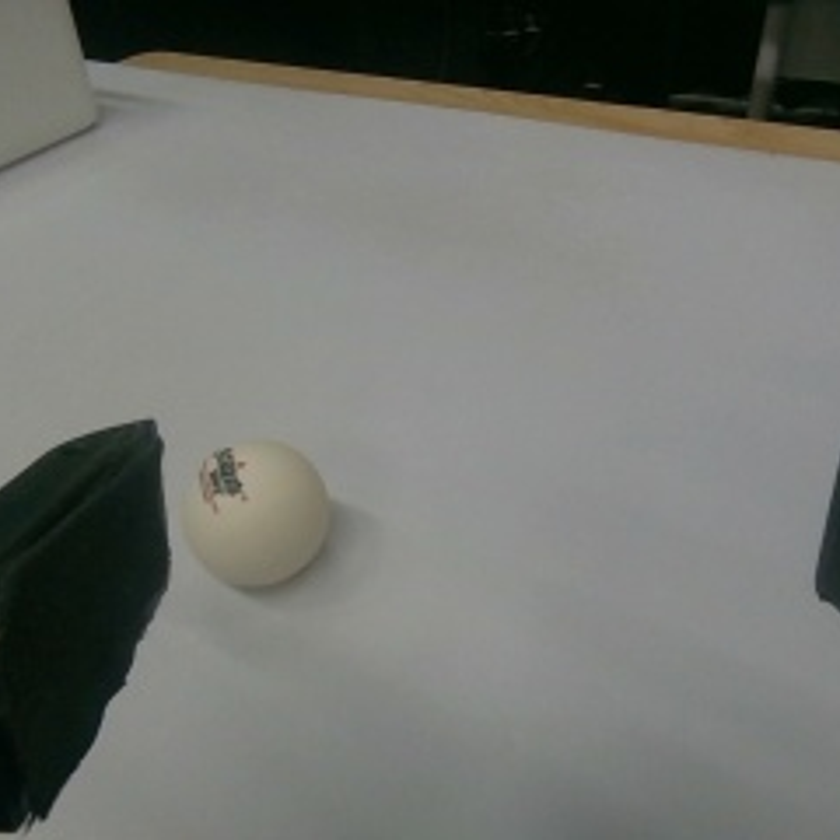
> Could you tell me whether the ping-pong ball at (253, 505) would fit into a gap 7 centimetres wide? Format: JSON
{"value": true}
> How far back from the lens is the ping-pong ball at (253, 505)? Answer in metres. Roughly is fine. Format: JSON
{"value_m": 0.19}
